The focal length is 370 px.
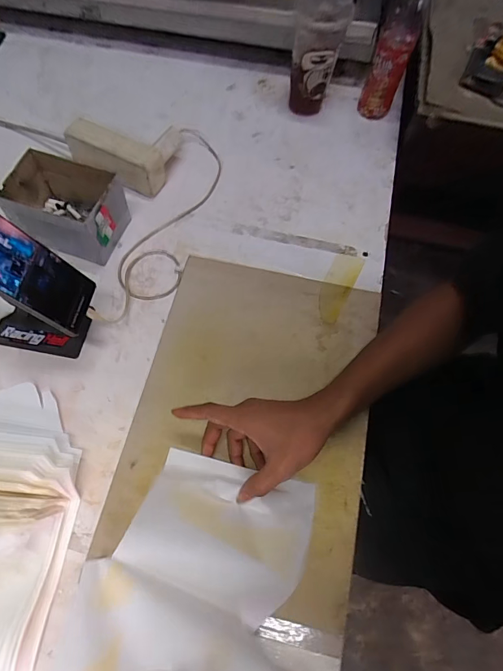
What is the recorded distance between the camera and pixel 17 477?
34.0 cm

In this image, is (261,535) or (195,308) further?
(195,308)

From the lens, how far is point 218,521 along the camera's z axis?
344 millimetres

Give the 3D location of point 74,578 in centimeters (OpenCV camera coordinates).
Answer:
(-19.1, 26.3, 35.9)

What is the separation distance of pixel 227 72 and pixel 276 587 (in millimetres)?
904

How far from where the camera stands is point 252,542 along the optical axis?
335 mm

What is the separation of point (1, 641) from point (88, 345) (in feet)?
1.093

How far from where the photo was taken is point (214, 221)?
61.0 centimetres

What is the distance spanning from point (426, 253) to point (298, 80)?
41.00 inches

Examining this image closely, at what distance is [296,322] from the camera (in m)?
0.528

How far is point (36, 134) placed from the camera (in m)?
0.682

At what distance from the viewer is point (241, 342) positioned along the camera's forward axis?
508 mm

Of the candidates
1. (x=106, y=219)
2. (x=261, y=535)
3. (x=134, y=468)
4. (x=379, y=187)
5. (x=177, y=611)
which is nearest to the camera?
(x=177, y=611)

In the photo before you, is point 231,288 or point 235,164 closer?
point 231,288

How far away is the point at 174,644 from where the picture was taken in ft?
0.821

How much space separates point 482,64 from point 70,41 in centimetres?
79.0

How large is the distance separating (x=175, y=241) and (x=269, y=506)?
0.400 metres

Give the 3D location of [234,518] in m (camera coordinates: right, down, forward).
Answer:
(-0.018, 0.185, 0.353)

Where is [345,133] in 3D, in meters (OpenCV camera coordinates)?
(0.161, -0.350, 0.725)

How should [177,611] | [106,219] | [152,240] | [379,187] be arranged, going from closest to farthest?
1. [177,611]
2. [106,219]
3. [152,240]
4. [379,187]

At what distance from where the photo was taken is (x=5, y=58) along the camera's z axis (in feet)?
2.556

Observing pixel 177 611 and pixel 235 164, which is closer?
pixel 177 611

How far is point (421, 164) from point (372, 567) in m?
0.724
